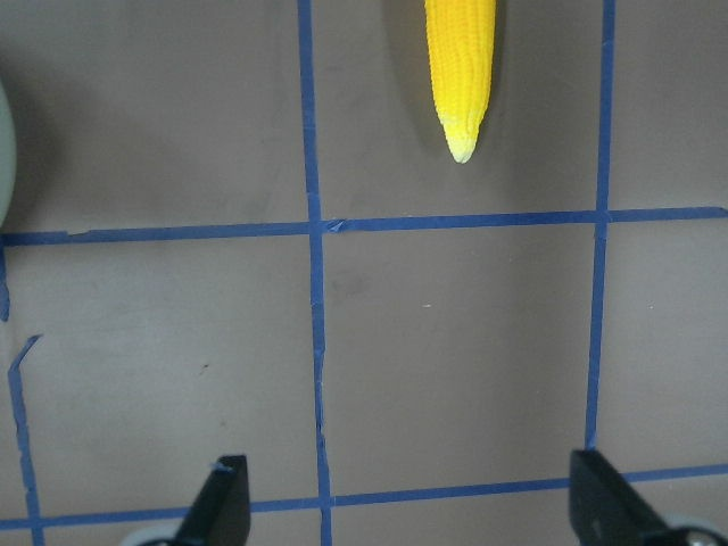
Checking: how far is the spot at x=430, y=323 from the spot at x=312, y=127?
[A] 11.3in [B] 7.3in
B
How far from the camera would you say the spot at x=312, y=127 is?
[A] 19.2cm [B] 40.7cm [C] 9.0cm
B
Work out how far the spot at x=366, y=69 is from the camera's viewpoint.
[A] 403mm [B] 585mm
A
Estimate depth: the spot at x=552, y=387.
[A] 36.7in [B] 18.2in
B
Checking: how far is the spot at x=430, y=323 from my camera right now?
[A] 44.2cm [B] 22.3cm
A
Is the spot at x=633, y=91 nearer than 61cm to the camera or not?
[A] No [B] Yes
B
